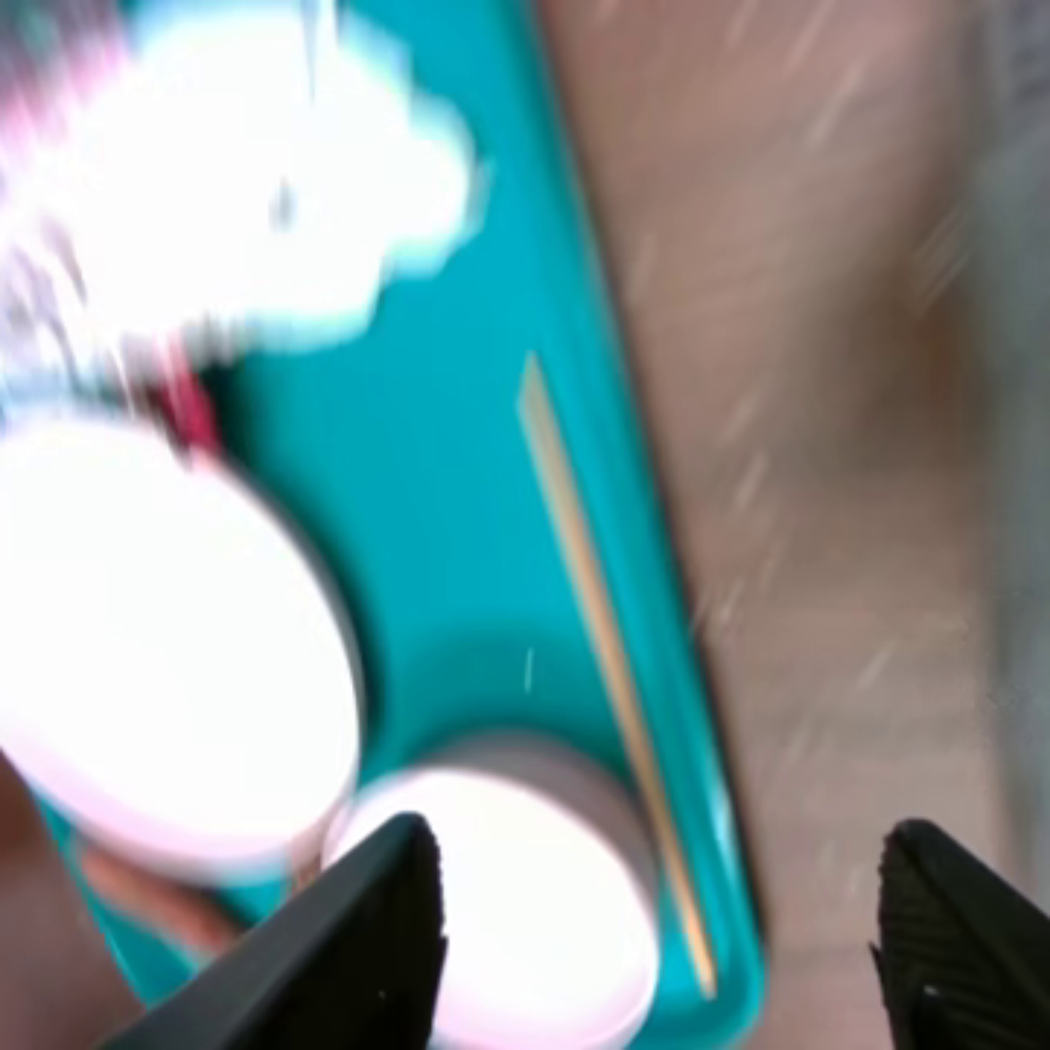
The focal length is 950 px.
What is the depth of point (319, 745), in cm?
35.4
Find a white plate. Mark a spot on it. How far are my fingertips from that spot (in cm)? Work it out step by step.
Where the fingertips would meet: pixel (654, 869), depth ≈ 9.5 cm
White plate: pixel (129, 608), depth ≈ 35.6 cm
Forward = object depth - fingertip depth = 35.6 - 9.5 = 26.1 cm
Right of the fingertips ≈ -19.9 cm
Down from the fingertips ≈ -0.2 cm
Distance = √(forward² + right² + down²) = √(26.1² + (-19.9)² + (-0.2)²) = 32.8 cm
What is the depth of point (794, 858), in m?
0.334
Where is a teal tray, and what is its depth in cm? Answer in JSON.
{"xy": [368, 424], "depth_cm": 31.2}
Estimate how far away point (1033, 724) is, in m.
0.289
